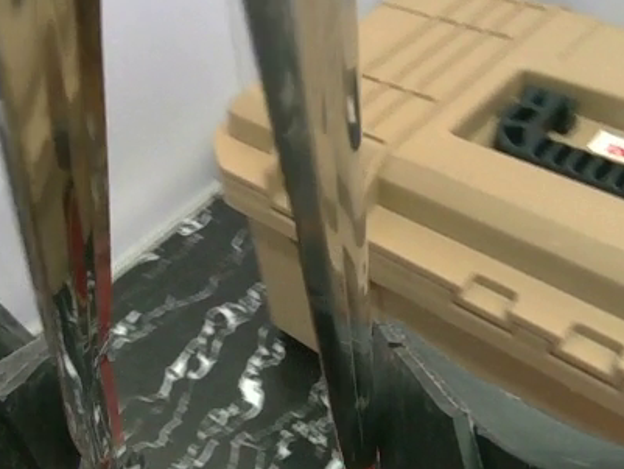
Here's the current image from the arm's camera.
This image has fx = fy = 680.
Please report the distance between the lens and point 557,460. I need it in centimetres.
approx. 6.8 centimetres

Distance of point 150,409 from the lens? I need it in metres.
approx. 0.488 metres

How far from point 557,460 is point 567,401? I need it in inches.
approx. 12.1 inches

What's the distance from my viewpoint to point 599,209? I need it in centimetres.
approx. 30.4 centimetres

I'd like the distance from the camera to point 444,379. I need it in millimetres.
approx. 104 millimetres

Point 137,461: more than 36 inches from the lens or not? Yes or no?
no

